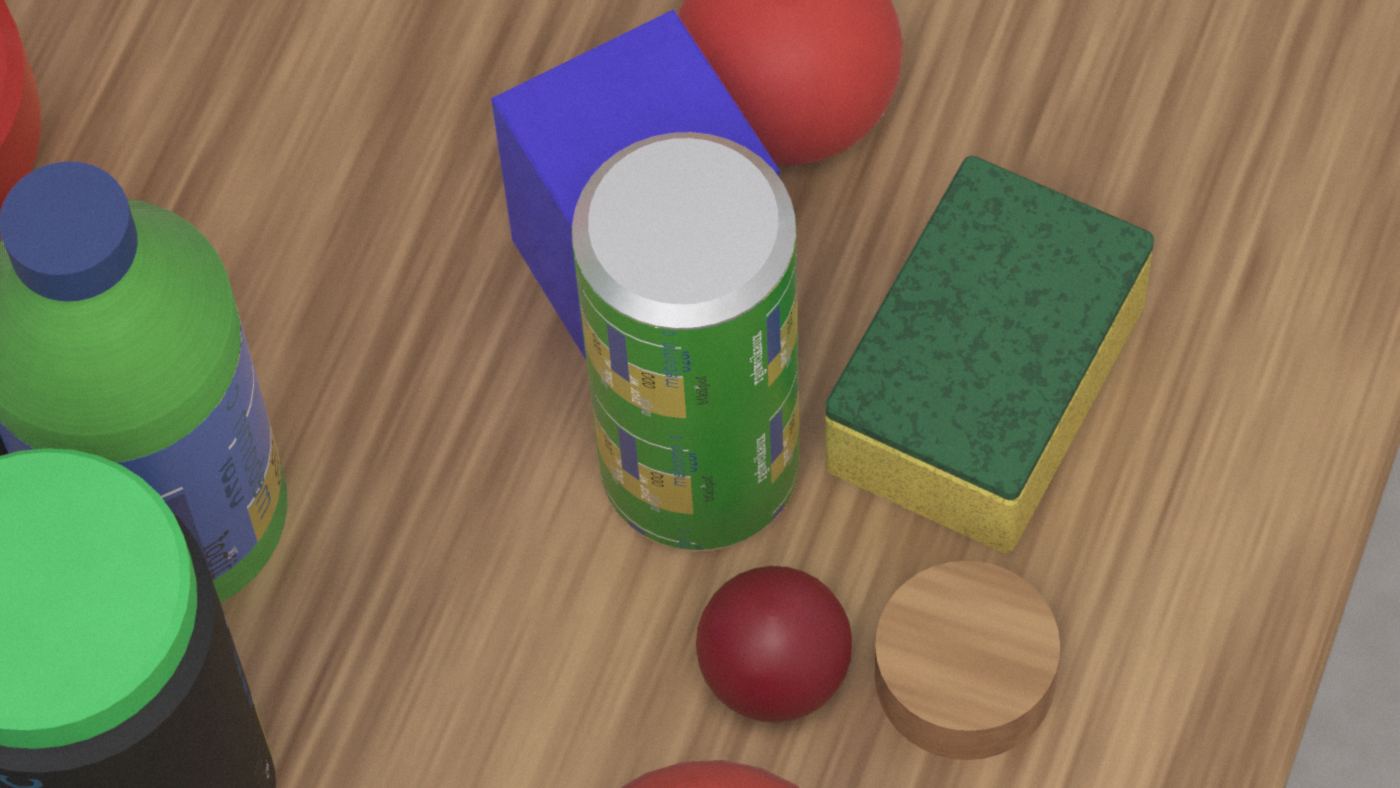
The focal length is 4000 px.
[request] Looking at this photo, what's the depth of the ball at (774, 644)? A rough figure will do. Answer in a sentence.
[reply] I'd estimate 100 centimetres.
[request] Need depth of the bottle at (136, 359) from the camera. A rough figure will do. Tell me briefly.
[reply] Looks like 94 centimetres.
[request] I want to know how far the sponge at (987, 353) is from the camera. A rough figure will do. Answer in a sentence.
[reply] I'd say 103 centimetres.
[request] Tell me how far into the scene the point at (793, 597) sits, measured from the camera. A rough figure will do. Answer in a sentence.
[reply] The point at (793, 597) sits about 100 centimetres away.
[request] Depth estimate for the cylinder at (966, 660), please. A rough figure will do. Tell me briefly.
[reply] 101 centimetres.
